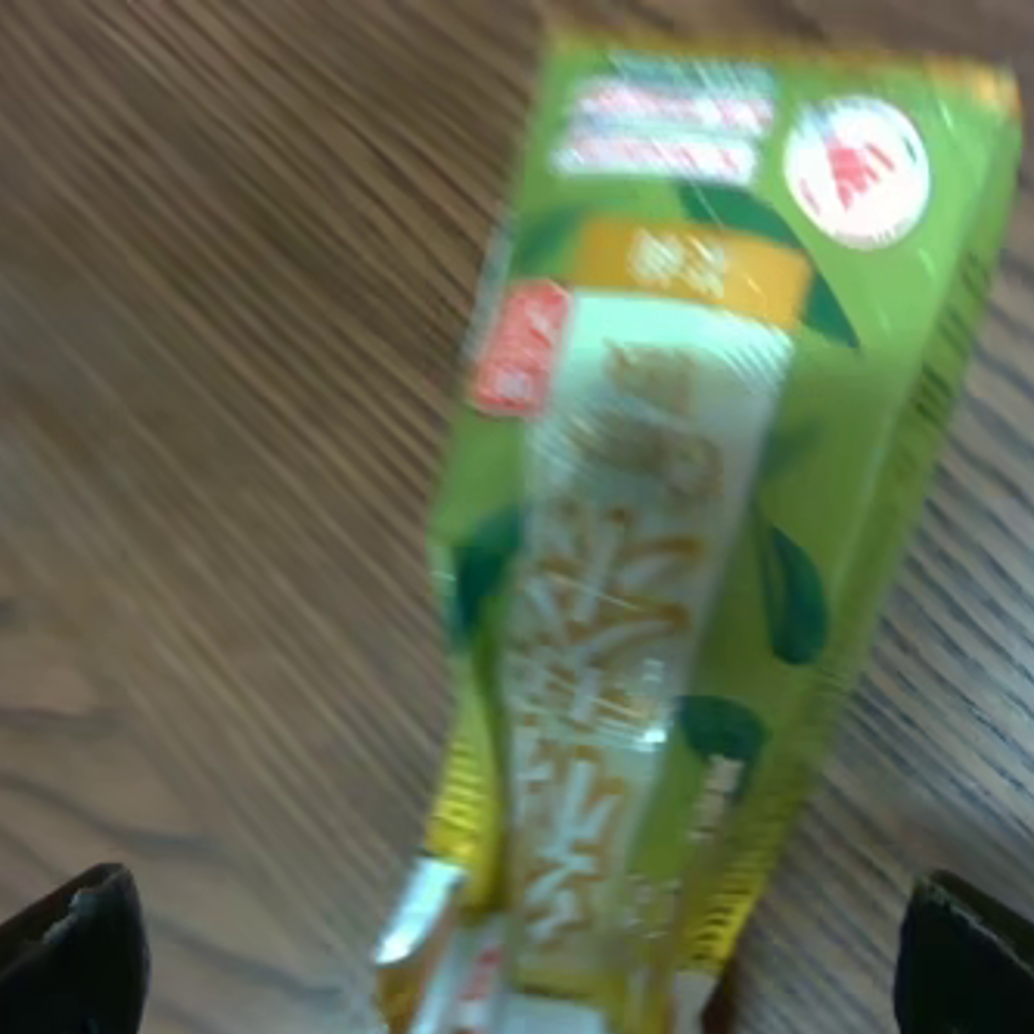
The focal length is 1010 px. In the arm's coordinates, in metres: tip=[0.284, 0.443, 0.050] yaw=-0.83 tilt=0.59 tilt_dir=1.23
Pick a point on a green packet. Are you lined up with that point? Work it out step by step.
Green packet: pixel (743, 265)
Where the gripper would land: (633, 823)
Error right in the image ≈ 0.021 m
Error up in the image ≈ 0.066 m
Image right, in the arm's axes = (cos(yaw), sin(yaw)) = (cos(-0.83), sin(-0.83)) = (0.675, -0.738)
Image up, in the arm's axes = (-sin(yaw), cos(yaw)) = (0.738, 0.675)
Move = error right × image right + error up × image up = 0.021 × (0.675, -0.738) + 0.066 × (0.738, 0.675) = (0.063, 0.029) m
Target = tip + move = (0.284, 0.443) + (0.063, 0.029) = (0.347, 0.472) m
Length of the move = √(0.063² + 0.029²) = 0.069 m
Lined up (within 0.02 m)? 0.069 ≥ 0.02, so no
